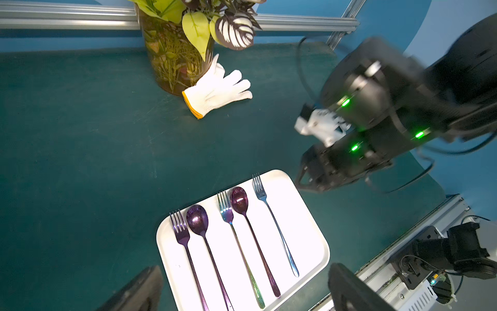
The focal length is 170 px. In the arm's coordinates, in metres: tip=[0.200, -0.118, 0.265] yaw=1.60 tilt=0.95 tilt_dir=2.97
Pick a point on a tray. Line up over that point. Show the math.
Tray: pixel (308, 245)
Going straight down, the gripper lands at: (209, 260)
Error right in the picture ≈ 0.207 m
Error up in the picture ≈ 0.025 m
Picture right, in the arm's axes = (cos(yaw), sin(yaw)) = (cos(1.60), sin(1.60)) = (-0.029, 1.000)
Picture up, in the arm's axes = (-sin(yaw), cos(yaw)) = (-1.000, -0.029)
Move = error right × picture right + error up × picture up = 0.207 × (-0.029, 1.000) + 0.025 × (-1.000, -0.029) = (-0.031, 0.206) m
Target = tip + move = (0.200, -0.118) + (-0.031, 0.206) = (0.169, 0.088) m
Distance to move = √((-0.031)² + 0.206²) = 0.208 m
Lined up before the move (within 0.02 m)? 0.208 ≥ 0.02, so no
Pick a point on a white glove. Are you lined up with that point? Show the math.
White glove: pixel (214, 91)
Going straight down, the gripper lands at: (209, 260)
Error right in the picture ≈ -0.019 m, ignoring height (the point only appears right of the landing spot because of the viewpoint)
Error up in the picture ≈ 0.359 m
Picture right, in the arm's axes = (cos(yaw), sin(yaw)) = (cos(1.60), sin(1.60)) = (-0.029, 1.000)
Picture up, in the arm's axes = (-sin(yaw), cos(yaw)) = (-1.000, -0.029)
Move = error right × picture right + error up × picture up = -0.019 × (-0.029, 1.000) + 0.359 × (-1.000, -0.029) = (-0.358, -0.029) m
Target = tip + move = (0.200, -0.118) + (-0.358, -0.029) = (-0.158, -0.147) m
Distance to move = √((-0.358)² + (-0.029)²) = 0.359 m
Lined up (within 0.02 m)? 0.359 ≥ 0.02, so no
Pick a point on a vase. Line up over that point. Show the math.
Vase: pixel (180, 66)
Going straight down, the gripper lands at: (209, 260)
Error right in the picture ≈ -0.098 m
Error up in the picture ≈ 0.351 m
Picture right, in the arm's axes = (cos(yaw), sin(yaw)) = (cos(1.60), sin(1.60)) = (-0.029, 1.000)
Picture up, in the arm's axes = (-sin(yaw), cos(yaw)) = (-1.000, -0.029)
Move = error right × picture right + error up × picture up = -0.098 × (-0.029, 1.000) + 0.351 × (-1.000, -0.029) = (-0.348, -0.108) m
Target = tip + move = (0.200, -0.118) + (-0.348, -0.108) = (-0.148, -0.226) m
Distance to move = √((-0.348)² + (-0.108)²) = 0.364 m
Lined up before the move (within 0.02 m)? 0.364 ≥ 0.02, so no
